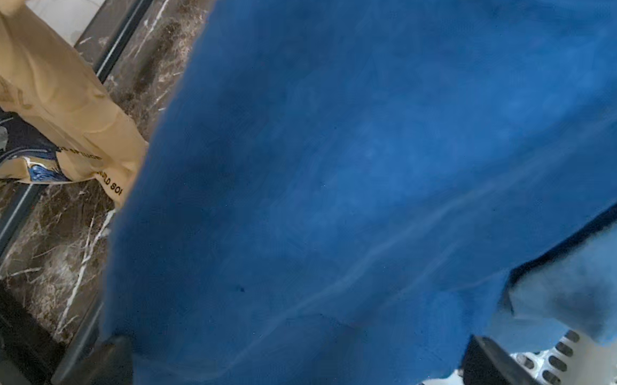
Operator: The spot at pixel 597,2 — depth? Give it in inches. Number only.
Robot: 2.4
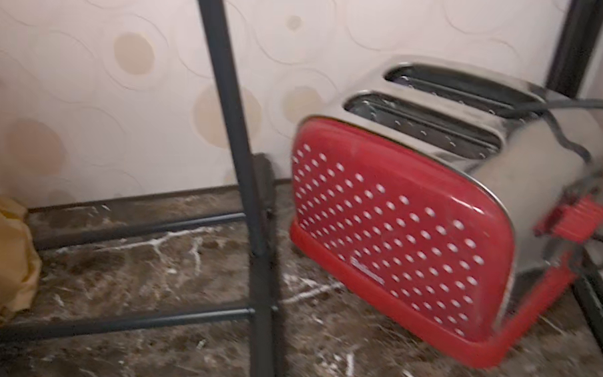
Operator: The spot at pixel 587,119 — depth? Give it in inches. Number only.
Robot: 17.3
